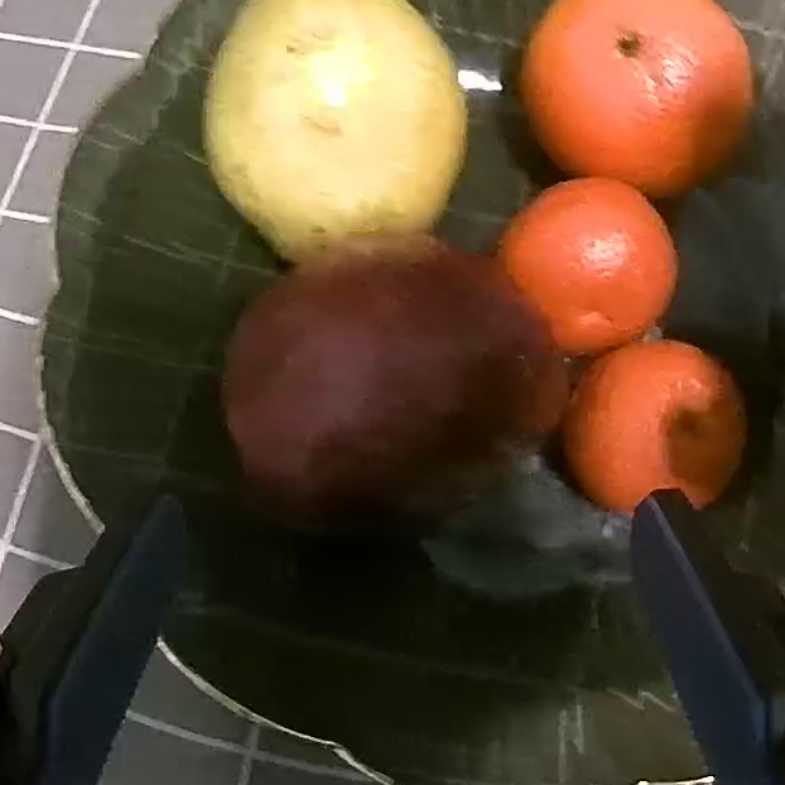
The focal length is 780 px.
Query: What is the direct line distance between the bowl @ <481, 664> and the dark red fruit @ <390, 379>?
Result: 3.2 inches
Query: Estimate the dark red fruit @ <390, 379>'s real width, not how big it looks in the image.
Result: 2.7 inches
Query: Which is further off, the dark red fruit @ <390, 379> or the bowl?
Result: The bowl
